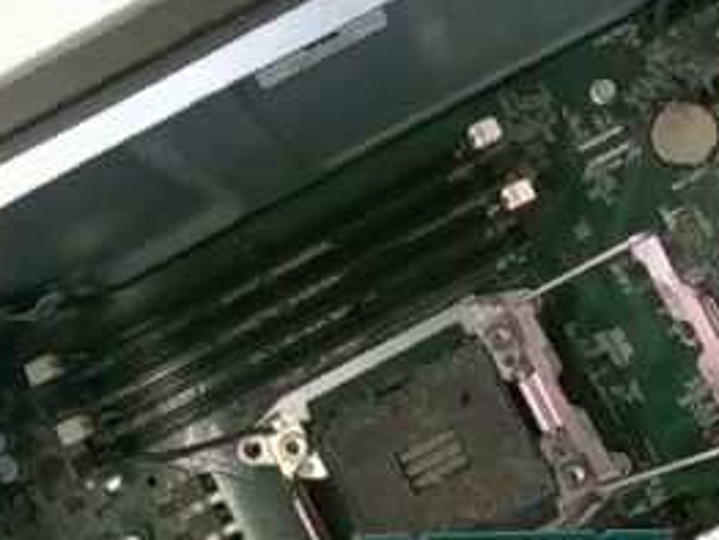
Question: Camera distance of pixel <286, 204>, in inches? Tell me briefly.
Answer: Estimated at 13.3 in.

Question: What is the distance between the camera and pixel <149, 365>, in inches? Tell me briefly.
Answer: Roughly 13.2 in from the viewpoint.

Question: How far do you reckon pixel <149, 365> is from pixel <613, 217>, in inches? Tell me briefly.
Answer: Roughly 5.8 in.

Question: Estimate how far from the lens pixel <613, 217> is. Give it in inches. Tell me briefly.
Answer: Somewhere near 12.9 in.

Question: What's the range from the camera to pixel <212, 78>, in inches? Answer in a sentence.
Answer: It's roughly 7.5 in from the lens.

